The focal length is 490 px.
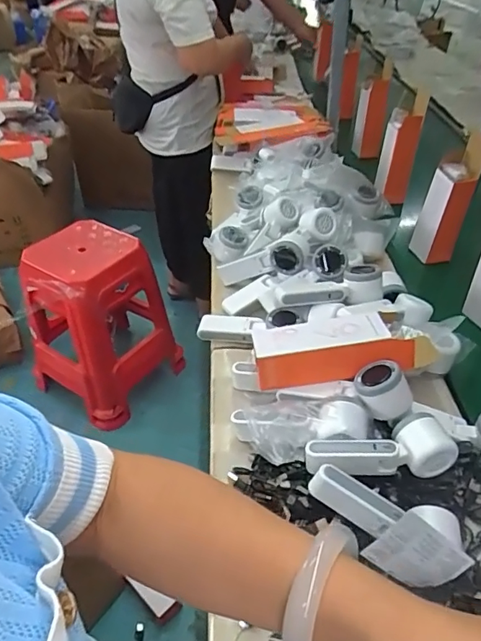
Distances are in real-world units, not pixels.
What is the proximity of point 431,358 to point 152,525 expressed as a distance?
0.481 metres

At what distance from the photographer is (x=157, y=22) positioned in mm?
1191

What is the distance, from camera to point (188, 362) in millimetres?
1832

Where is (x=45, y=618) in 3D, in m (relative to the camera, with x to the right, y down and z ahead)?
(-0.087, 0.133, 0.221)

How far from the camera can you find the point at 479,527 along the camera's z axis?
0.545 m

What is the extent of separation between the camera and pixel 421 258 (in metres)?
0.942

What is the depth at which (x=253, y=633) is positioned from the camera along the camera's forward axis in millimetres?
481

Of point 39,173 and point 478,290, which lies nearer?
point 478,290

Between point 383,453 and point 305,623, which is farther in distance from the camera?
point 383,453

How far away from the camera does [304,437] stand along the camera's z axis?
0.577 metres

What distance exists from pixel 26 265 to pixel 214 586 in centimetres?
122.4

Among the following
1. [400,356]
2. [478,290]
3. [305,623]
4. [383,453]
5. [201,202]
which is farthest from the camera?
[201,202]

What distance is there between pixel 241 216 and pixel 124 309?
2.851 feet

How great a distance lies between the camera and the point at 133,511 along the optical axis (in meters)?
0.299

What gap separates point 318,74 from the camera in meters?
2.020

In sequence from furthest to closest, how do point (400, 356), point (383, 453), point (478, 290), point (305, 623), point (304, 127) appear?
1. point (304, 127)
2. point (478, 290)
3. point (400, 356)
4. point (383, 453)
5. point (305, 623)

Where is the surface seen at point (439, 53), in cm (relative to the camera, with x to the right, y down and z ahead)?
(77.8, -104.5, 193.3)

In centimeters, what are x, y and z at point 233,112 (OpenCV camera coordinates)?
(-1.6, -51.9, 123.1)

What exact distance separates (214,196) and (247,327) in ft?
1.836

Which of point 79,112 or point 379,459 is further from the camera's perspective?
point 79,112

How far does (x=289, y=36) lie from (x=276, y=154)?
1.079m

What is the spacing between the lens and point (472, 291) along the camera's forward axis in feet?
2.526

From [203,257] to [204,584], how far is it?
4.688 ft
